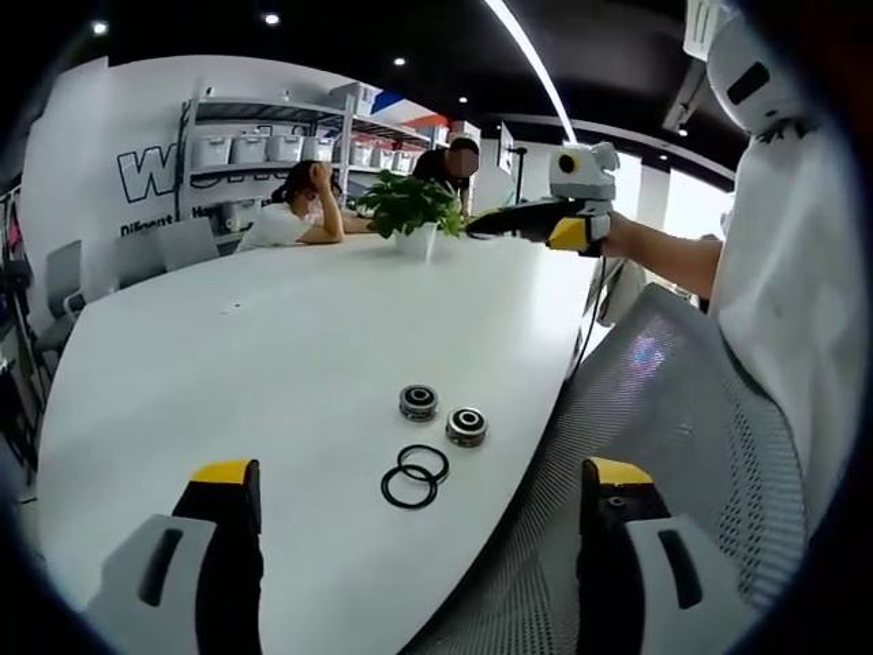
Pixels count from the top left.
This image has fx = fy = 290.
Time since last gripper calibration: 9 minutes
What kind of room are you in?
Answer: An office or workshop-style room.
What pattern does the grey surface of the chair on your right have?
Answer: A mesh of small holes.
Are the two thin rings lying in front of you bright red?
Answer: No, they're black.
The wheels at pixel 419,401 width? Use inches.
Answer: about 1.6 inches
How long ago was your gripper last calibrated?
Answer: My gripper was last calibrated 9 minutes ago.
